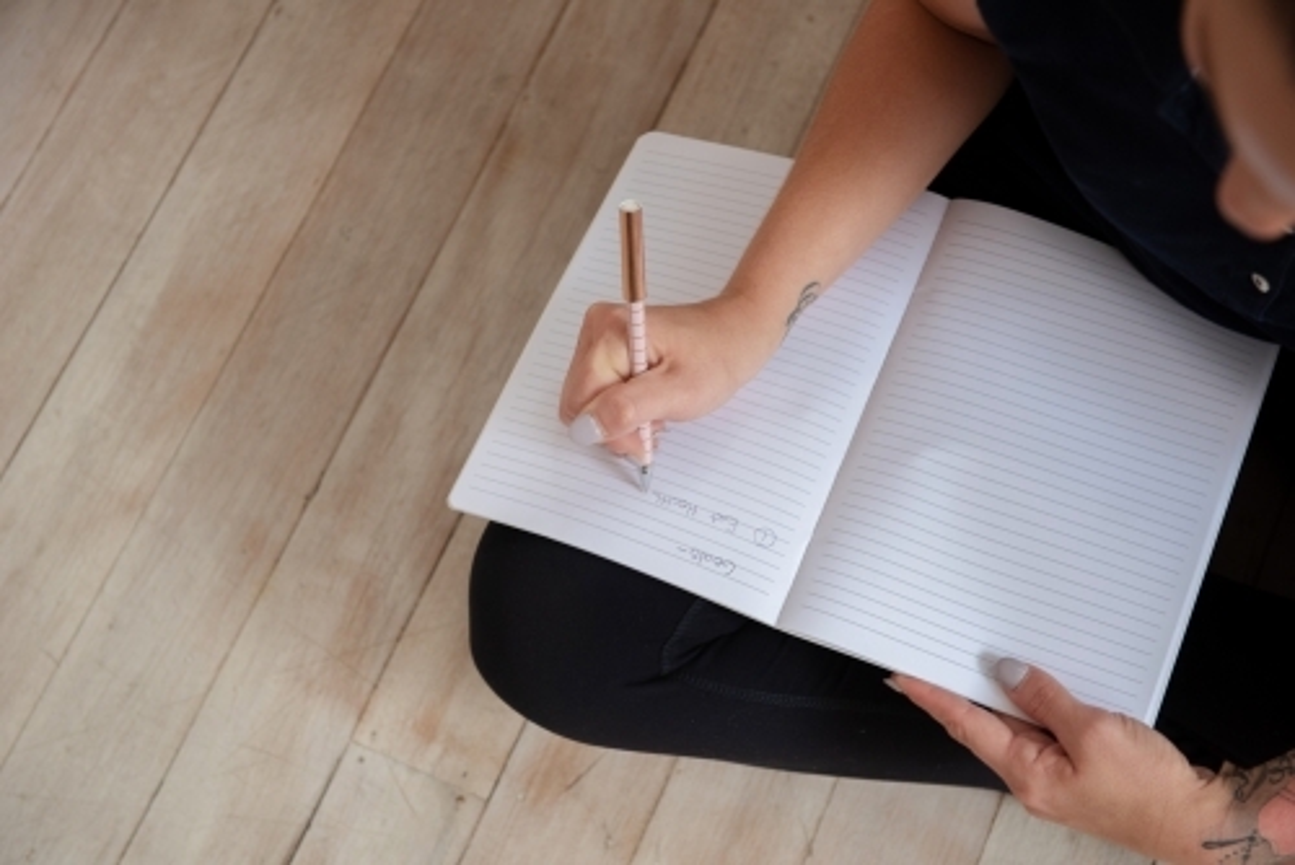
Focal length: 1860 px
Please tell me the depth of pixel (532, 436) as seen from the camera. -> 37.6in
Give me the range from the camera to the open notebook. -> 36.6in
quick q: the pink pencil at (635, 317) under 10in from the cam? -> nope
